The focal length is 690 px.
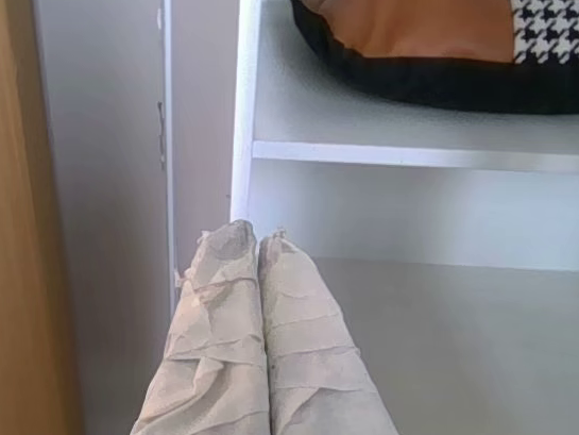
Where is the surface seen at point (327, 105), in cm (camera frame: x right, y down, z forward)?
(3.5, -11.0, 71.7)

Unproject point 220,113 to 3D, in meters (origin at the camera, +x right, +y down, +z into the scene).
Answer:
(-0.053, -0.077, 0.520)

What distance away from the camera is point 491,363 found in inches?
42.69

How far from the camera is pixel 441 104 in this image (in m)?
0.701

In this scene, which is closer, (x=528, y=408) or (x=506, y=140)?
(x=506, y=140)

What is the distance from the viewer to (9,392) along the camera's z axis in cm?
49.5

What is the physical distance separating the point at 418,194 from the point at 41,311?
87.3 centimetres

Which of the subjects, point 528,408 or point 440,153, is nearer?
point 440,153

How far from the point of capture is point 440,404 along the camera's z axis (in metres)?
0.999

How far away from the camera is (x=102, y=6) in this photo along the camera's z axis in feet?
1.507

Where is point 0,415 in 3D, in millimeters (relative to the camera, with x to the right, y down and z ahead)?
(-225, 154, 506)

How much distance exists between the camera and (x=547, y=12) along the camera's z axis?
696 mm

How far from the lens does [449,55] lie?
0.671 m

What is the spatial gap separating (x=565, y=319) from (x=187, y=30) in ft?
3.013

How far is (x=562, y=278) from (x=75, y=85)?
1035 millimetres

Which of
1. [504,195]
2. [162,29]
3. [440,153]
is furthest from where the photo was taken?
[504,195]

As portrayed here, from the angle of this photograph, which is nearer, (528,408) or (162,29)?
(162,29)

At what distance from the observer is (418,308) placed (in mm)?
1178

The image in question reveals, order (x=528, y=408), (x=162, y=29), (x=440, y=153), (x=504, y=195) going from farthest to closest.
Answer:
(x=504, y=195)
(x=528, y=408)
(x=440, y=153)
(x=162, y=29)

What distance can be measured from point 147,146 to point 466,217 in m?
0.849

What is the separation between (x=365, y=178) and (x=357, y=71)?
552mm

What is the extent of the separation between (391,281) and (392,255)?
71 millimetres

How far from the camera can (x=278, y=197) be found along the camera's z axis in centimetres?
122.4
